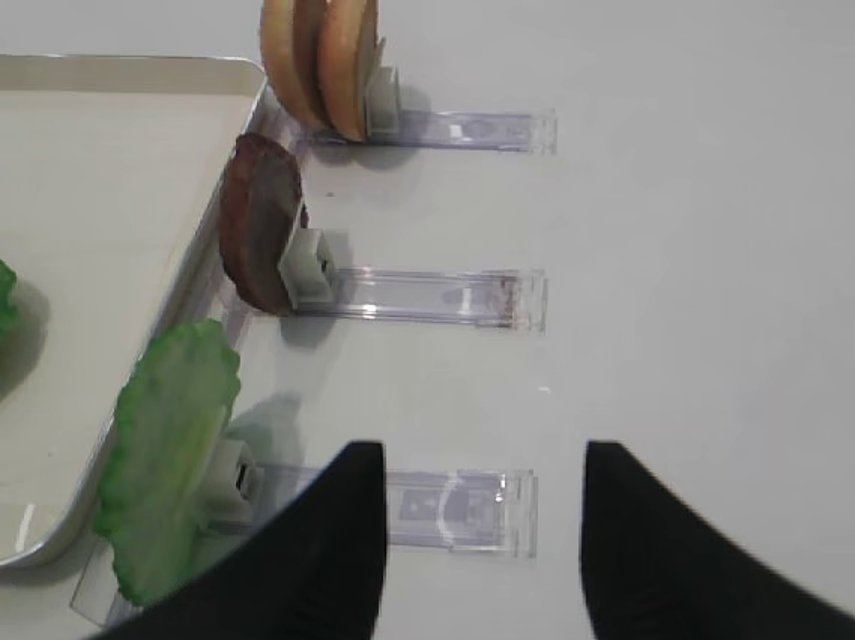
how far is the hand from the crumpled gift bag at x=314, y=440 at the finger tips not in this picture
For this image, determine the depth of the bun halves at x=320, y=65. 432 millimeters
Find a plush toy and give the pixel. plush toy not visible
